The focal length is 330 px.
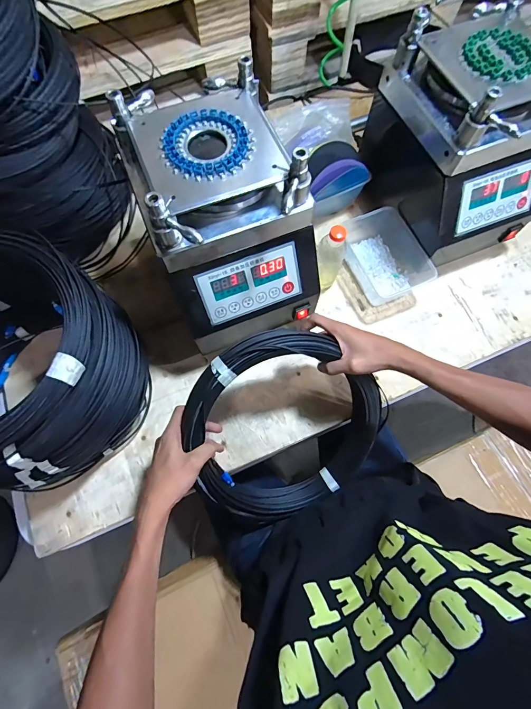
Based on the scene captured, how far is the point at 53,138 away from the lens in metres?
0.515

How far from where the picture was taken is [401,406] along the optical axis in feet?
4.273

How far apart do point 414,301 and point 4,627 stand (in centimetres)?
163.4

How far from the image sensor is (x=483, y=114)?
425 mm

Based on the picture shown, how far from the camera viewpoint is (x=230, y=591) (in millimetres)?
611

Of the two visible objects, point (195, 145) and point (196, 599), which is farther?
point (196, 599)

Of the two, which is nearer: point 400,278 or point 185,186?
point 185,186

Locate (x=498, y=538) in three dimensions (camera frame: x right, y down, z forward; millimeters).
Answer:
(193, 152, 275)

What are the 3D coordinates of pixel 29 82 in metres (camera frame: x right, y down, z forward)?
(-0.327, -0.376, 0.461)

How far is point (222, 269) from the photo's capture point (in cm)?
46.7

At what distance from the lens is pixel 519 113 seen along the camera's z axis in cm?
49.1

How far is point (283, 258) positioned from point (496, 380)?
12.78 inches

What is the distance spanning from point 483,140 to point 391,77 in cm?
18.2

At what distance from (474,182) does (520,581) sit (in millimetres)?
547

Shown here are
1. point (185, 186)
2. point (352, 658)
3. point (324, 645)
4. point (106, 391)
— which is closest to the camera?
point (352, 658)

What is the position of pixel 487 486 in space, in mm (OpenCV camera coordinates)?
(445, 265, 667)

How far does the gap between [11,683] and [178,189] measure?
1596mm

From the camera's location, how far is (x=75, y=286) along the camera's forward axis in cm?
42.5

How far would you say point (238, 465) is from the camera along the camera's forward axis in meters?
0.557

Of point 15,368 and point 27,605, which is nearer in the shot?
point 15,368

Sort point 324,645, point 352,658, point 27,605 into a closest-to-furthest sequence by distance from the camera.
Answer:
1. point 352,658
2. point 324,645
3. point 27,605

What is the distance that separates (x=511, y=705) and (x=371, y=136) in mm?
762

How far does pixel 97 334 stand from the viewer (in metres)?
0.431
